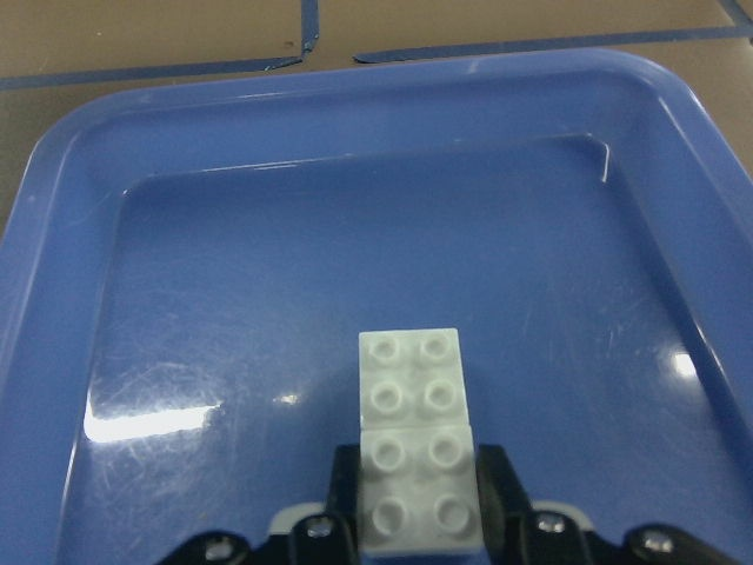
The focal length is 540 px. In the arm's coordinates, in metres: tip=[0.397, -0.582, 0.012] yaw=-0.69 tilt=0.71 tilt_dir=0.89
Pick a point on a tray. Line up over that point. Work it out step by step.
Tray: at (210, 236)
Spot straight below the gripper: (420, 483)
Error right in the picture ≈ -0.081 m
Error up in the picture ≈ 0.103 m
Picture right, in the arm's axes = (cos(yaw), sin(yaw)) = (cos(-0.69), sin(-0.69)) = (0.771, -0.637)
Picture up, in the arm's axes = (-sin(yaw), cos(yaw)) = (0.637, 0.771)
Move = error right * picture right + error up * picture up = -0.081 * (0.771, -0.637) + 0.103 * (0.637, 0.771) = (0.003, 0.131) m
Target = tip + move = (0.397, -0.582) + (0.003, 0.131) = (0.400, -0.451) m
Distance to move = sqrt(0.003^2 + 0.131^2) = 0.131 m
Lined up before moving (within 0.02 m)? 0.131 >= 0.02, so no
